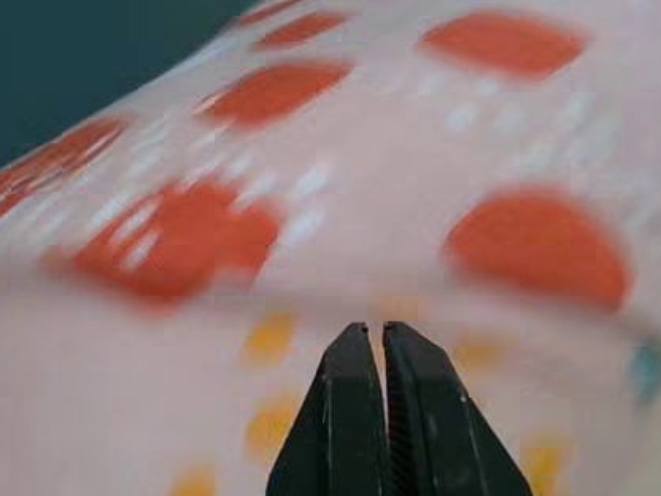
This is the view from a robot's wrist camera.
1. Which is the more distant of the pillow located at <286, 175> and the point at <483, 42>?
point at <483, 42>
2. Estimate depth: the point at <139, 329>. I need it in m. Leave out the unit.
0.197
3. Compare the depth of the point at <294, 430> and the point at <112, 288>; which is closer to the camera?
point at <294, 430>
4. How far is the point at <496, 258> from where the picture was taken? I need it in m. Leave out the unit.
0.198
5. what is distance of the point at <434, 274> to the camera
I need it in m. Leave out the unit.
0.196
6. How far off is the point at <5, 279> from whoever took this picture? I need it in m. Leave out the unit.
0.221
